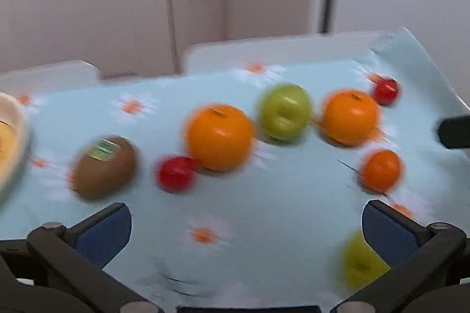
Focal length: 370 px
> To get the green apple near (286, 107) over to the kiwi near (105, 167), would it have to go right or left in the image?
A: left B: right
A
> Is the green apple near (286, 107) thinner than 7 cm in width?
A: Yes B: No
A
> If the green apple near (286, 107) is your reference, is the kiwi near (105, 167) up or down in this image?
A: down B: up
A
